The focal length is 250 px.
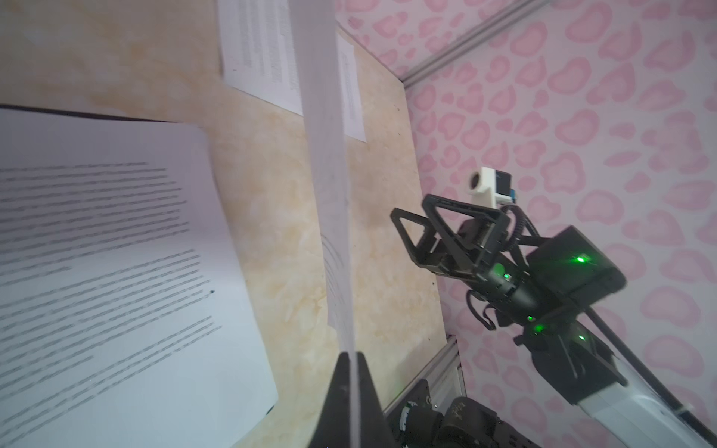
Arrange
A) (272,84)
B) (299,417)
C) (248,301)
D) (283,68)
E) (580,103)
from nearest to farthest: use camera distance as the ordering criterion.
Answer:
(248,301), (299,417), (272,84), (283,68), (580,103)

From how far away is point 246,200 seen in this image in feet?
1.00

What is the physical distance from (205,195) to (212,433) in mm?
215

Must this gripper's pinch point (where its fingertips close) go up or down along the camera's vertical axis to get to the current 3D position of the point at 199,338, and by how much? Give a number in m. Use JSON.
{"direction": "down", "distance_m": 0.051}

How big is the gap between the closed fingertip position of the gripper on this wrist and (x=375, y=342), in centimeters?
37.5

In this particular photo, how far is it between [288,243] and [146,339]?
170mm

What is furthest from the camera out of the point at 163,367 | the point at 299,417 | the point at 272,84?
the point at 272,84

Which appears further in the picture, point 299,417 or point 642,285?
point 642,285

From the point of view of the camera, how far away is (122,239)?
20.9 cm

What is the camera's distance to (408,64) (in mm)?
726

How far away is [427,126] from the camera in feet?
2.51

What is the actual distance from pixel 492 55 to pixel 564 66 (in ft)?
0.54

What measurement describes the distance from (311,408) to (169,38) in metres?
0.44

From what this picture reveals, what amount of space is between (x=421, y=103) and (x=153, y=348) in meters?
0.81

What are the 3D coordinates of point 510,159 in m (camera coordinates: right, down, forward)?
(0.407, -0.151, 0.633)

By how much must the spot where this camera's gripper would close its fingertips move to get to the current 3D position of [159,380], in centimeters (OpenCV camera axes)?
(-15.9, 7.3, 11.7)

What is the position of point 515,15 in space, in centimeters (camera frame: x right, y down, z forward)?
(39.9, -46.5, 59.9)

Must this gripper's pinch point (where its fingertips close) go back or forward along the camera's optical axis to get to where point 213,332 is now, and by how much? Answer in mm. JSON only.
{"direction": "forward", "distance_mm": 155}

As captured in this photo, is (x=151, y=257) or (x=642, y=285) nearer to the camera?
(x=151, y=257)

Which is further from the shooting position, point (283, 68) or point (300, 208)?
point (283, 68)

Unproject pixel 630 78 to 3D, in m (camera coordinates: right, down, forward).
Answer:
(0.565, -0.272, 0.503)

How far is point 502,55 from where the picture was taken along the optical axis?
63.8 cm

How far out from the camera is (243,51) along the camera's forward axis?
0.34m

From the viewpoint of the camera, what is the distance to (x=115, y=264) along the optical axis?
204mm

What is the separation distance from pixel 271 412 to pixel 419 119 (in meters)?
0.77

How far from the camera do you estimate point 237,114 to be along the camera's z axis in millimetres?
316

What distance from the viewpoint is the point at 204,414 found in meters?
0.23
